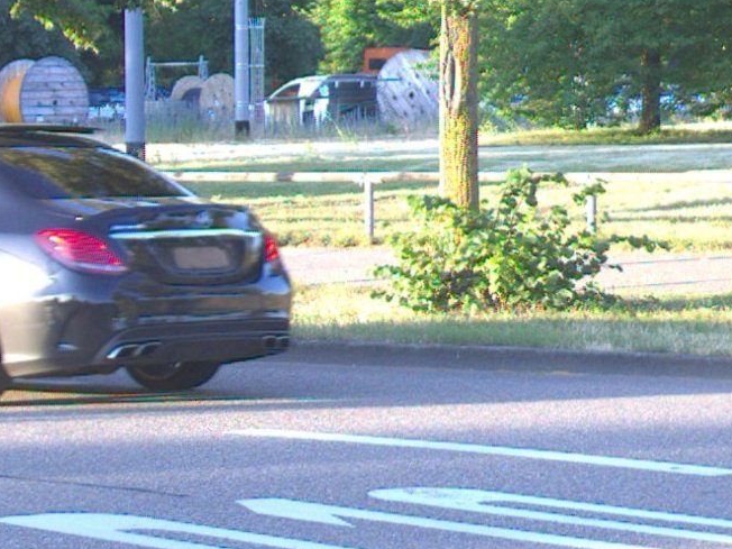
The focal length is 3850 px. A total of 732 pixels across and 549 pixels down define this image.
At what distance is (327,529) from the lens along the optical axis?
45.1ft

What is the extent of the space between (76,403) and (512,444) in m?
3.14

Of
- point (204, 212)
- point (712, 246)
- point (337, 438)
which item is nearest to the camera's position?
point (337, 438)

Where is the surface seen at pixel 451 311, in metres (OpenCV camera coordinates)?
(0.55, 0.24, 24.92)

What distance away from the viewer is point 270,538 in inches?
522

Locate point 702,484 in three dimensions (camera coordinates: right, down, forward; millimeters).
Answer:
(1328, 824, 15199)

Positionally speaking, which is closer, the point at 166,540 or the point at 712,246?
the point at 166,540

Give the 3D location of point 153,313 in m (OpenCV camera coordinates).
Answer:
(-1.04, 0.19, 18.99)

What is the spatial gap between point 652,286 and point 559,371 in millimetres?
4610

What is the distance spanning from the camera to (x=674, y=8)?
7001 cm

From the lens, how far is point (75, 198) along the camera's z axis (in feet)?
64.1

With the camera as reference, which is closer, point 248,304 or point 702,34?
point 248,304

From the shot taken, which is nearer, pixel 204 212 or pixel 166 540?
pixel 166 540

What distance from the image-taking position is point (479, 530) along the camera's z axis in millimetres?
13505

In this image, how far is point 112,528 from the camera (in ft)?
44.7

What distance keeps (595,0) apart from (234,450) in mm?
55217

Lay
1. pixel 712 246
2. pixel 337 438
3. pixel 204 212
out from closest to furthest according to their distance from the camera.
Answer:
pixel 337 438 → pixel 204 212 → pixel 712 246

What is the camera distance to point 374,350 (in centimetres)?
2334

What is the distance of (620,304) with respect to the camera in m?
25.5

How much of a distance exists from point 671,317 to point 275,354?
5918mm

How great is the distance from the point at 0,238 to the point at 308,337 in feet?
5.31

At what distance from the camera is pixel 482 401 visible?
63.3 ft

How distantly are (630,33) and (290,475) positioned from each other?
56.2m
